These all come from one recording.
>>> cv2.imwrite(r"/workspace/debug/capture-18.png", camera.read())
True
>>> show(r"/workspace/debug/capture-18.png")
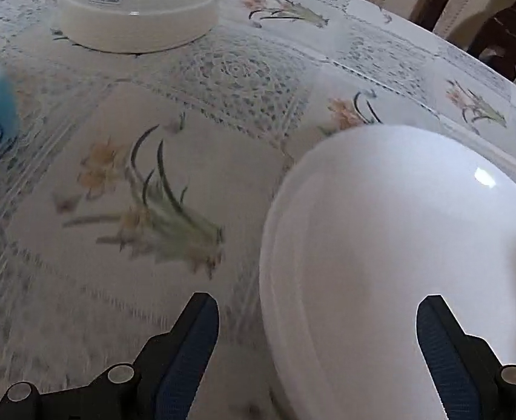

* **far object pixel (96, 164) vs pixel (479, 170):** Pixel (479, 170).
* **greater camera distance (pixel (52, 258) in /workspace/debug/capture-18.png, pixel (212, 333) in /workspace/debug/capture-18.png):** Pixel (52, 258) in /workspace/debug/capture-18.png.
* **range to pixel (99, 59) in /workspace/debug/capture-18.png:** 202 millimeters.
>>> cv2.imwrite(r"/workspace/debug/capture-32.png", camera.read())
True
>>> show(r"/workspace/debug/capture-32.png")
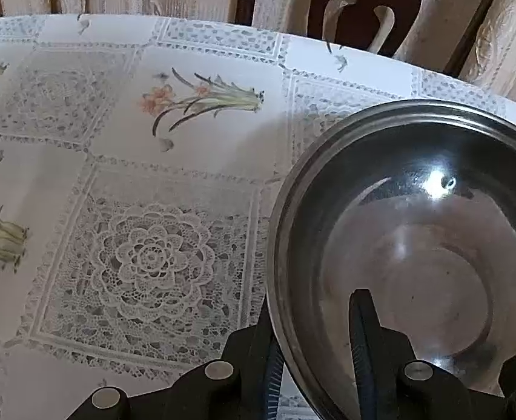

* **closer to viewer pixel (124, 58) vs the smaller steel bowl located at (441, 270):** The smaller steel bowl located at (441, 270).
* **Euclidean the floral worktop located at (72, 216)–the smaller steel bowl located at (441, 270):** 174 millimeters.
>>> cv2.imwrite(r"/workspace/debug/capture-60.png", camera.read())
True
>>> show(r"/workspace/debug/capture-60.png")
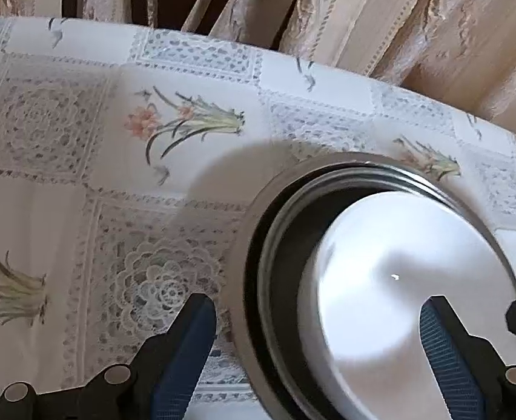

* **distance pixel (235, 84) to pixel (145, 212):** 126 millimeters.
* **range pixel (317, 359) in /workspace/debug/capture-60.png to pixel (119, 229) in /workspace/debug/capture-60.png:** 118 millimeters.
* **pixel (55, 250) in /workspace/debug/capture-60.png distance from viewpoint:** 165 millimeters.
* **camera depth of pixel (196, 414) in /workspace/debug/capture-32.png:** 67 millimeters.
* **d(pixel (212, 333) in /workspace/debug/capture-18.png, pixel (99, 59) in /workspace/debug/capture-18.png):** 179 millimeters.
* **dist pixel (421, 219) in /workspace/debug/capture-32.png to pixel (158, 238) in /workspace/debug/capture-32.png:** 120 millimeters.
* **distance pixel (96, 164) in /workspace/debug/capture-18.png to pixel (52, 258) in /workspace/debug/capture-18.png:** 50 millimeters.
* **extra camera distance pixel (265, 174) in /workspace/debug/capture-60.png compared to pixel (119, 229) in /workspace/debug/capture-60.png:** 47 millimeters.
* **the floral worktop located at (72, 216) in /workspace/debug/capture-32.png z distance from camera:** 163 millimeters.
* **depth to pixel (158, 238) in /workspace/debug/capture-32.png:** 164 millimeters.
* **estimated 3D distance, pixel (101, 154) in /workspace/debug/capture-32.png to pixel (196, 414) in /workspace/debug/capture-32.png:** 157 millimeters.
